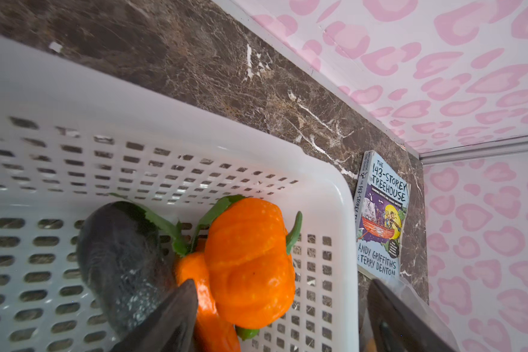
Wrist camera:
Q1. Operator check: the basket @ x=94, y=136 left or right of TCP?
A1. left

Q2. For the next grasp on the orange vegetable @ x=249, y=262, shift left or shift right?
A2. left

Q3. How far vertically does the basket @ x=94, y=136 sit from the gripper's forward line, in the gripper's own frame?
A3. up 65 millimeters

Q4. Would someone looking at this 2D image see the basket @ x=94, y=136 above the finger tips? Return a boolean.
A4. true

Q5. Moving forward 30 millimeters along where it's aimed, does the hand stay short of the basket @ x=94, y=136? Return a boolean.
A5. false

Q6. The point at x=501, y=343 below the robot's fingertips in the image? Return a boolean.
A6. true

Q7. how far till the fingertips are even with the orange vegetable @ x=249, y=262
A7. 26 millimeters

